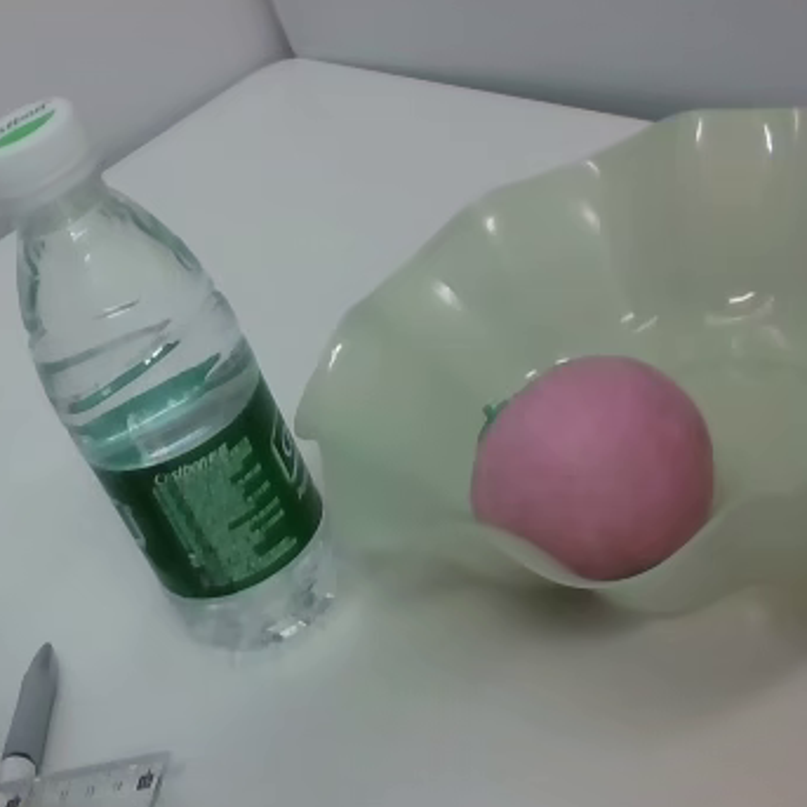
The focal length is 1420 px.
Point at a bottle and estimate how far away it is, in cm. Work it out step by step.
Position in the image: (163, 443)
Edge pixels: (18, 111), (282, 639)
Size in pixels = √((282 − 18)² + (639 − 111)²) = 590 px
True size ≈ 17.9 cm
Distance from the camera = focal length × true size / size in pixels = 1420 × 17.9 / 590 = 43.1 cm
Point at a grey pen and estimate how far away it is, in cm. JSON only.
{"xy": [29, 714], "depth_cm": 46.4}
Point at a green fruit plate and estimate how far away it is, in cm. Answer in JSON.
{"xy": [754, 241], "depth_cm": 46.5}
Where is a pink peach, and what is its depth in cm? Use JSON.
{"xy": [594, 467], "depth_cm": 37.7}
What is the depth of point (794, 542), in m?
0.355
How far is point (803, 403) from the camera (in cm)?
43.4
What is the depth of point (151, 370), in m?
0.398
